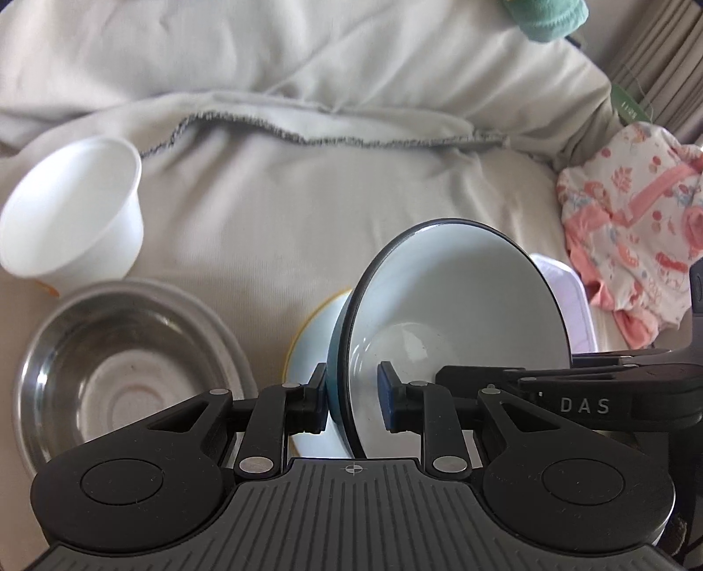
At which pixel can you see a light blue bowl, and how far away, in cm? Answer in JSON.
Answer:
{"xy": [452, 316], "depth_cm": 19.9}

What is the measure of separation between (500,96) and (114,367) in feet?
2.133

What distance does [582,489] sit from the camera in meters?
0.044

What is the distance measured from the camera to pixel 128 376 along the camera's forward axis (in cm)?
19.4

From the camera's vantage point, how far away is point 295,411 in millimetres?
92

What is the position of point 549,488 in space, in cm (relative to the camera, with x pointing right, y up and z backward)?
(3.9, -3.9, -4.7)

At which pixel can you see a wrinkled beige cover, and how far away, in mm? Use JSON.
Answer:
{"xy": [330, 197], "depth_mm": 334}

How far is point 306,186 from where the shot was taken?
1.096 ft

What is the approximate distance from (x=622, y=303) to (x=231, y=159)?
59.1 cm

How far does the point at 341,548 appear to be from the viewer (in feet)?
0.131

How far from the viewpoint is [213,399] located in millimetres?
85

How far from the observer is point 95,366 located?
183mm

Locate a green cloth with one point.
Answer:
(548, 17)

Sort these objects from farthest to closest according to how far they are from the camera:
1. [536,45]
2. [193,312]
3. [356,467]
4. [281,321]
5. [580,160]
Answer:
1. [580,160]
2. [536,45]
3. [281,321]
4. [193,312]
5. [356,467]

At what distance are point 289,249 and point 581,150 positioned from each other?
676 mm

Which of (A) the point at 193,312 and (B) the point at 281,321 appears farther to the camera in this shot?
(B) the point at 281,321

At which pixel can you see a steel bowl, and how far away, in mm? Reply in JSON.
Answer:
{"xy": [123, 364], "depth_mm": 195}

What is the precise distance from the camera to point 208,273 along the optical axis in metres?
0.256

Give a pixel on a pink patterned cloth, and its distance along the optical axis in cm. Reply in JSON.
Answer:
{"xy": [633, 245], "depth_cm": 41.5}

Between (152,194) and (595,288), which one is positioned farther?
(595,288)

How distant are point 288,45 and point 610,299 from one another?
1.918 ft

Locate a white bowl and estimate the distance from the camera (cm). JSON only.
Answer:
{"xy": [74, 211], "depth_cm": 22.8}

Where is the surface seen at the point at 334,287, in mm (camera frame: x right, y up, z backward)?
(-16, 3, -285)
